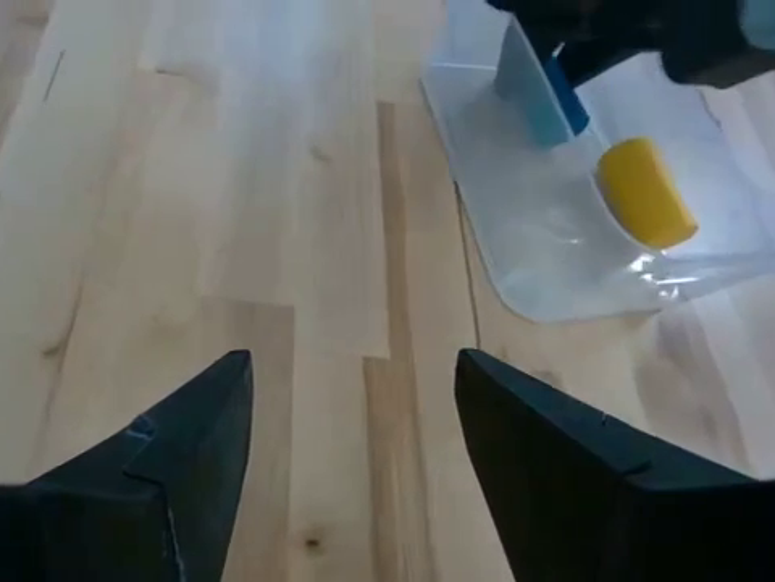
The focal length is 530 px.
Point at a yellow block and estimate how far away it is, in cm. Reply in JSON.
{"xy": [636, 185], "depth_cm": 28.7}
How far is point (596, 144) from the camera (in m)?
0.338
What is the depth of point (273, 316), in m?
0.230
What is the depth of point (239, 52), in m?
0.290
